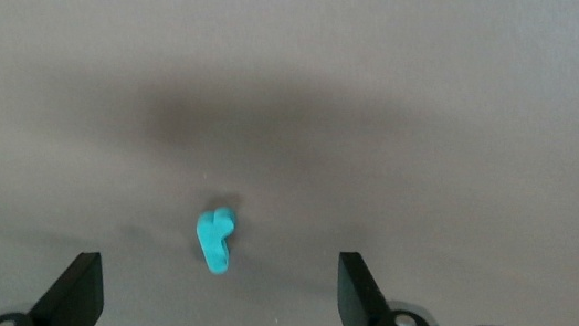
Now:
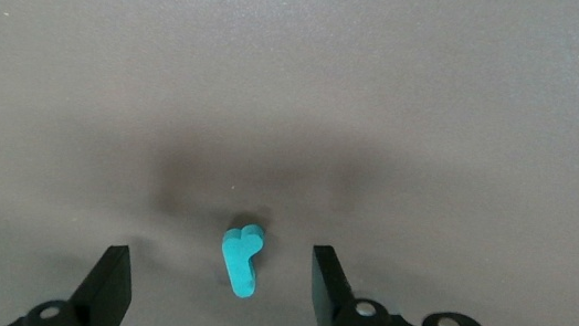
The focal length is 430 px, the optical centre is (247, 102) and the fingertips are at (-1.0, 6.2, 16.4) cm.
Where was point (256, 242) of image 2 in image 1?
[228, 225]
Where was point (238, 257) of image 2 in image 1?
[211, 239]
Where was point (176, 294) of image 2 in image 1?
[153, 268]
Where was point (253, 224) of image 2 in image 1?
[225, 207]
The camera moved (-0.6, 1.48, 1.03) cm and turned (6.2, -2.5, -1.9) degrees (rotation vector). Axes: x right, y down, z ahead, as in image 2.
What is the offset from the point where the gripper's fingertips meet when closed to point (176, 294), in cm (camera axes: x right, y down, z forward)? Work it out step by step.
Match in image 1: (153, 268)
Lens distortion: small
Without the rotation = (153, 268) rotated by (-6.2, 2.5, 1.9) degrees = (162, 319)
Disparity in y = 319 - 294 = 25 px
Pixels from centre = 319 - 102 = 217 px
Depth = (focal length · move down - pixels from centre · move ahead) / disparity = (430 · 1.48 - 217 · 1.03) / 25 = (636.4 - 223.51) / 25 = 412.89 / 25 = 16.5 cm
Right of the camera = (x - centre x) · depth / focal length = (176 - 247) · 16.5 / 430 = -2.7 cm
Down from the camera = (y - centre y) · depth / focal length = (294 - 102) · 16.5 / 430 = 7.4 cm
From the fingertips = (right, down, depth) - fingertips = (-2.7, 7.4, 16.5) - (-1.0, 6.2, 16.4) = (-1.7, 1.2, 0.1) cm
Between the fingers? maybe
